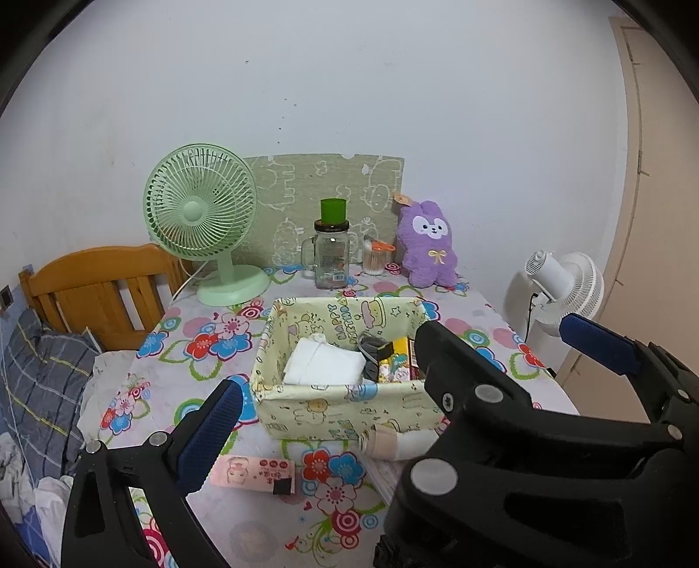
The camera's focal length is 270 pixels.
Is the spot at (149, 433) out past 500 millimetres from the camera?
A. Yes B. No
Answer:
B.
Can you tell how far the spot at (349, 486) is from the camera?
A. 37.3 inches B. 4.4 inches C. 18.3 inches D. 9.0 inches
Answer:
D.
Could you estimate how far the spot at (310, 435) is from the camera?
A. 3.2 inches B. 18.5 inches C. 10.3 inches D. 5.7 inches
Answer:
C.
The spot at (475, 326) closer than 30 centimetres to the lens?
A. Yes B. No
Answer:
B.
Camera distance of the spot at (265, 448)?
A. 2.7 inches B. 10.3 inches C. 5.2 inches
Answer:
B.
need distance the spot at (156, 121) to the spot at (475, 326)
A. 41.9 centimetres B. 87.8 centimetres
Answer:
B.
